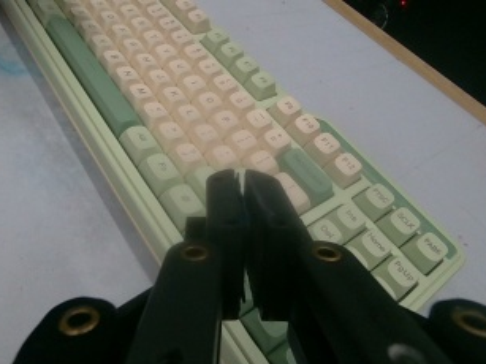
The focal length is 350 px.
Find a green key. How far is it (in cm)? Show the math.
Pixel: (295, 162)
Edge pixels: (288, 152), (326, 198)
Apparent size = √((326 − 288)² + (198 − 152)²) = 60 px
True size ≈ 3.6 cm
Distance = focal length × true size ÷ apparent size = 350 × 3.6 ÷ 60 = 21.0 cm
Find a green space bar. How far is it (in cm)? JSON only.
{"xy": [114, 108], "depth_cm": 20.6}
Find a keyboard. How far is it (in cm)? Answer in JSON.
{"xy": [182, 114], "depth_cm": 21.5}
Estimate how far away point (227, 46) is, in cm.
26.1
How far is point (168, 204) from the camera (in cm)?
17.8
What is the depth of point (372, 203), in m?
0.198
